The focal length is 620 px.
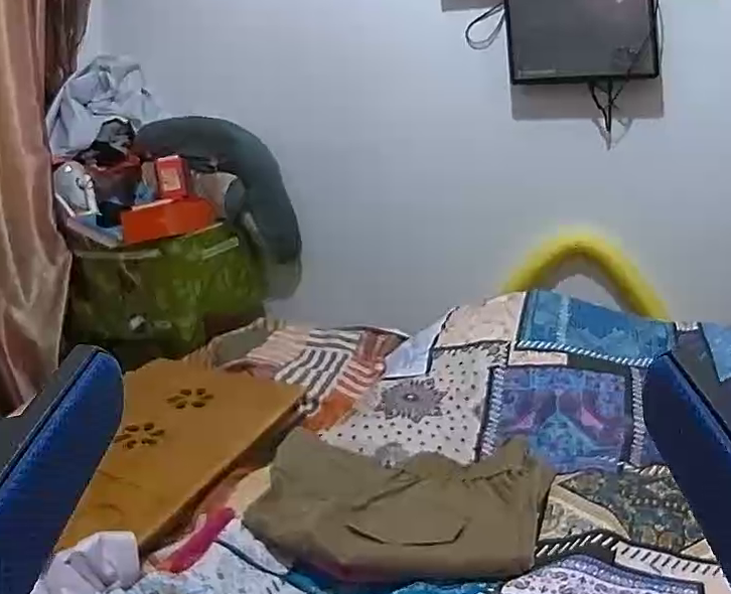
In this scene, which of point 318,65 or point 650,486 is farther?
point 318,65

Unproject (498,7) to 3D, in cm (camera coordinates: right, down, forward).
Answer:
(36.4, -77.4, 152.4)

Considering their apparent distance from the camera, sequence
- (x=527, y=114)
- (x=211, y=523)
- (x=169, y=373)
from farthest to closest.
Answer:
(x=527, y=114)
(x=169, y=373)
(x=211, y=523)

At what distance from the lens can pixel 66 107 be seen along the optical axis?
74.34 inches

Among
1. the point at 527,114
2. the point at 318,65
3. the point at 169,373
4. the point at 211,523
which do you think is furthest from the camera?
the point at 318,65

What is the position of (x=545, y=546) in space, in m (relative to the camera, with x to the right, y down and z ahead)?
(0.158, 0.231, 0.517)

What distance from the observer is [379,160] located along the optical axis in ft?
5.905

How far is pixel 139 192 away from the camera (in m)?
1.778

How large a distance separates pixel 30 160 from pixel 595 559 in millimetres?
1876

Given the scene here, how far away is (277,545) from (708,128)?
4.701 feet

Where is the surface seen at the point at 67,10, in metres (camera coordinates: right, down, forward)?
(-1.085, -0.979, 1.871)

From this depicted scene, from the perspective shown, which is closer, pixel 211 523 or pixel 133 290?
pixel 211 523

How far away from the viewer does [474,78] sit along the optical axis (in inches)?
63.58

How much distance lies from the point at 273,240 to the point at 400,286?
1.365 ft

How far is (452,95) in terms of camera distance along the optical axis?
65.18 inches

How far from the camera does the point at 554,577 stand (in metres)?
0.454

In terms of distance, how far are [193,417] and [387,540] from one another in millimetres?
493

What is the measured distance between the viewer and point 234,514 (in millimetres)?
660

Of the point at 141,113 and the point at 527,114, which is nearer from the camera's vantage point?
the point at 527,114

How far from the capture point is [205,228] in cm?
176.6

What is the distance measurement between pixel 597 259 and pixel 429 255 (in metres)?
0.492

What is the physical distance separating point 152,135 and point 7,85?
51.4 centimetres

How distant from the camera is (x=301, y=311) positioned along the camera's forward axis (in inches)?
81.26
